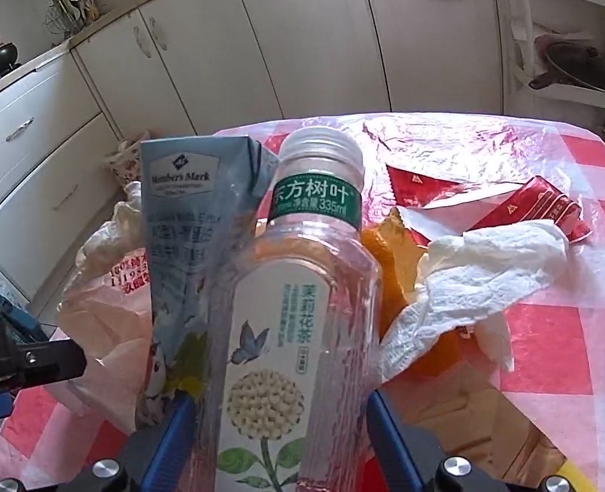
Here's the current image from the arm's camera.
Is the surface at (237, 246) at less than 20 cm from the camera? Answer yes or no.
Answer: yes
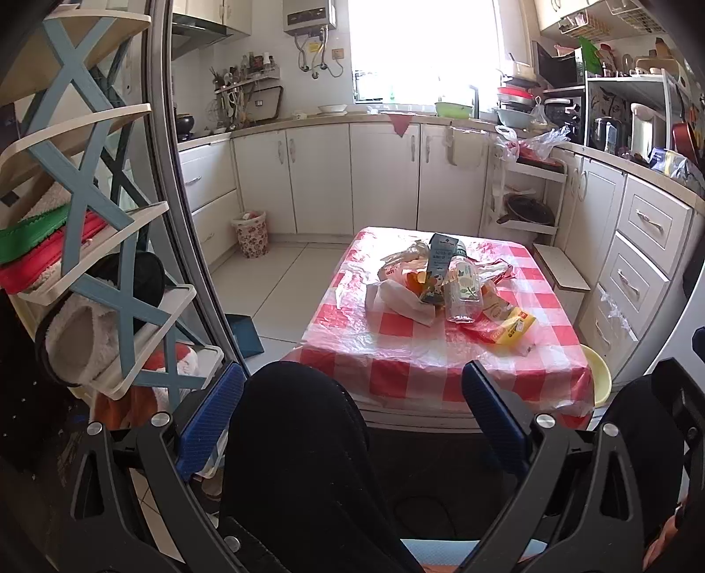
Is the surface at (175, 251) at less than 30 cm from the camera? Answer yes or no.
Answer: no
